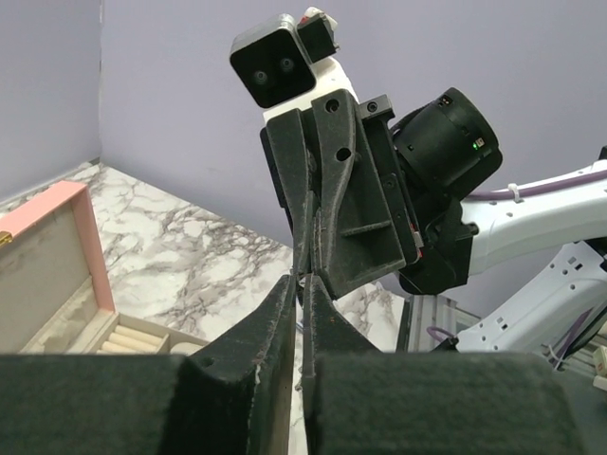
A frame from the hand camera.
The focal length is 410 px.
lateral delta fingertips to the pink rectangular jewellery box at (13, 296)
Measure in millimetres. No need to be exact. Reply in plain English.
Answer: To line the gripper up with the pink rectangular jewellery box, it needs to move 256 millimetres to the left.
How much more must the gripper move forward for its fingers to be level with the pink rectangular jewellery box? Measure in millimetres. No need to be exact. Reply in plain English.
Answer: The axial distance from the jaws to the pink rectangular jewellery box is 103 millimetres.
